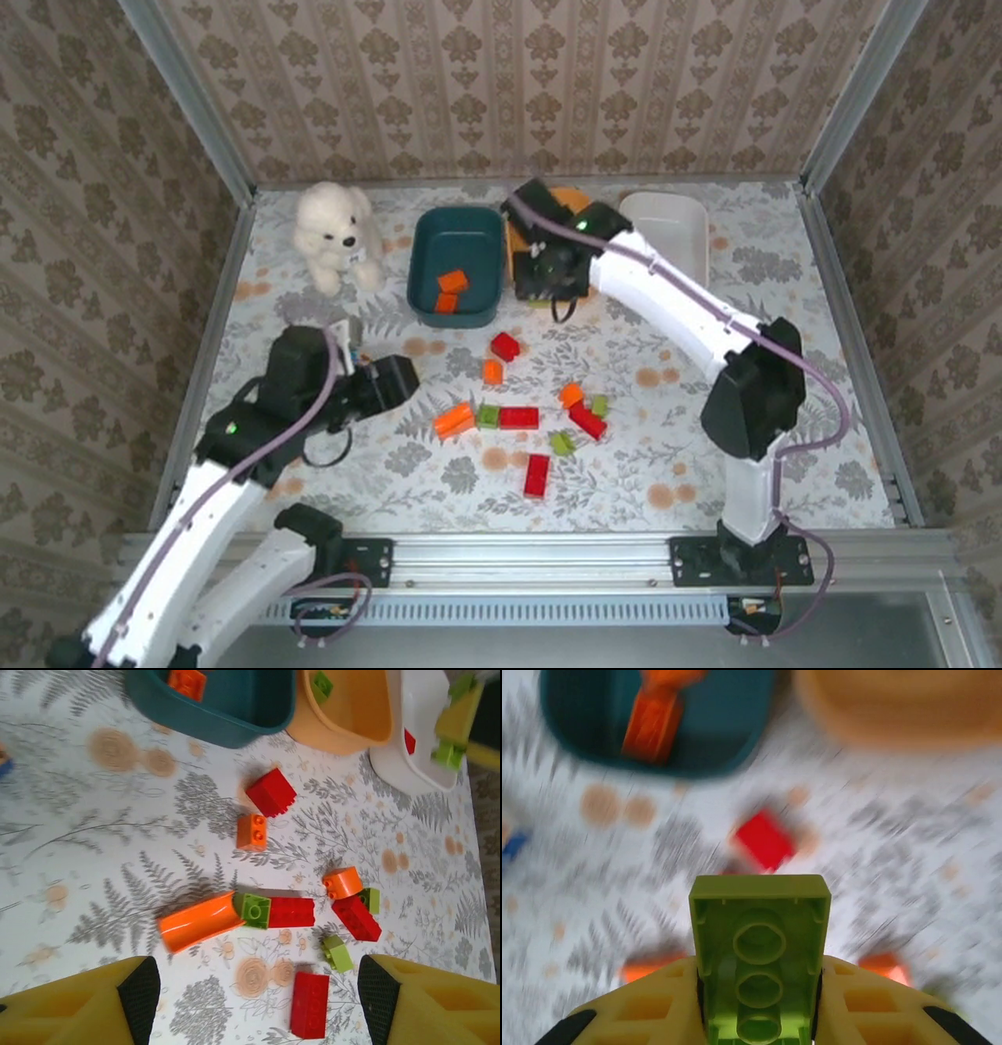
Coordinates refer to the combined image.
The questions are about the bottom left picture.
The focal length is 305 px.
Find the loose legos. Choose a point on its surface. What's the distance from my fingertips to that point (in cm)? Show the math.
Where the fingertips would meet: at (258, 969), depth ~ 9.4 cm
Loose legos: at (290, 912), depth ~ 32.4 cm
Forward = object depth - fingertip depth = 32.4 - 9.4 = 23.0 cm
Right of the fingertips ~ 3.9 cm
Down from the fingertips ~ 2.4 cm
Straight-line distance = sqrt(forward**2 + right**2 + down**2) = sqrt(23.0**2 + 3.9**2 + 2.4**2) = 23.5 cm
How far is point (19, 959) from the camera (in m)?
0.210
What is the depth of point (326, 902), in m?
0.383
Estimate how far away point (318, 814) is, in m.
0.399
